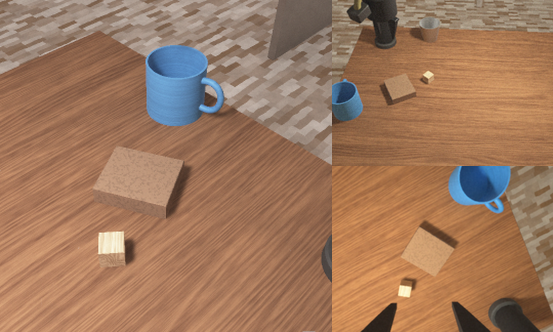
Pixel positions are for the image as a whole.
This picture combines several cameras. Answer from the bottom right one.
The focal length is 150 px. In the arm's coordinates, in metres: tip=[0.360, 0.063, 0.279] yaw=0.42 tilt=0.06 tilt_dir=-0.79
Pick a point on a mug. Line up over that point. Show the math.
Mug: pixel (480, 178)
Going straight down, the gripper lands at: (421, 240)
Error right in the picture ≈ 0.134 m
Error up in the picture ≈ 0.135 m
Picture right, in the arm's axes = (cos(yaw), sin(yaw)) = (cos(0.42), sin(0.42)) = (0.913, 0.408)
Picture up, in the arm's axes = (-sin(yaw), cos(yaw)) = (-0.408, 0.913)
Move = error right · picture right + error up · picture up = 0.134 · (0.913, 0.408) + 0.135 · (-0.408, 0.913) = (0.067, 0.178) m
New position = tip + move = (0.360, 0.063) + (0.067, 0.178) = (0.427, 0.241) m
Distance to move = √(0.067² + 0.178²) = 0.190 m
Already lined up (within 0.02 m)? 0.190 ≥ 0.02, so no
